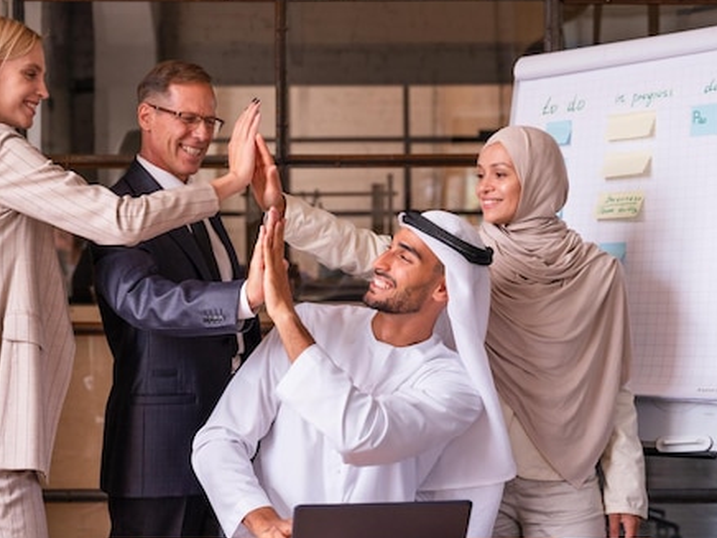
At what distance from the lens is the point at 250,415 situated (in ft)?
9.38

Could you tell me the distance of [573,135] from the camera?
3734 millimetres

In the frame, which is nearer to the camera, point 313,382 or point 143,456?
point 313,382

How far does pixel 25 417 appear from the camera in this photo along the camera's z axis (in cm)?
287

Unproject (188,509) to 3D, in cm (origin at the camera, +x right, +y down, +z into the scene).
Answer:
(-38, 54, 313)

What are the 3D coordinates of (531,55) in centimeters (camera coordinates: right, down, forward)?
(50, -62, 406)

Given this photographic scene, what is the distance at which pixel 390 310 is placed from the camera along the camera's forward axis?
2896 mm

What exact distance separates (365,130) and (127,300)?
53.9 inches

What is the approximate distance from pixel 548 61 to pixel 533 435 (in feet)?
3.84

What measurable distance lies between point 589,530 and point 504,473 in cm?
38

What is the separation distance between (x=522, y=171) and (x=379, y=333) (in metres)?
0.53

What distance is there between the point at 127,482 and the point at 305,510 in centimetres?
111

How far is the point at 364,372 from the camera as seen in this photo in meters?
2.94

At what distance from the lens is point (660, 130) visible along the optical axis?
3.57 metres

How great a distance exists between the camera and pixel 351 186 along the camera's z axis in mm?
4131

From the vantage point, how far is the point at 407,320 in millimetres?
2930

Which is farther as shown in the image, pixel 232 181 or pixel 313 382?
pixel 232 181

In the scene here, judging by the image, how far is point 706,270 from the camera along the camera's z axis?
341 centimetres

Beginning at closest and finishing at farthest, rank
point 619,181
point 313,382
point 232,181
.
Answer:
point 313,382 < point 232,181 < point 619,181

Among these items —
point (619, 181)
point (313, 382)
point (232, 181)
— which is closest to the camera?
point (313, 382)

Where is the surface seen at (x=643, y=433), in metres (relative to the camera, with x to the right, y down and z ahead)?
(0.71, 0.41, 3.48)

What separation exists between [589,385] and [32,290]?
4.16 feet

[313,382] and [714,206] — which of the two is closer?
[313,382]
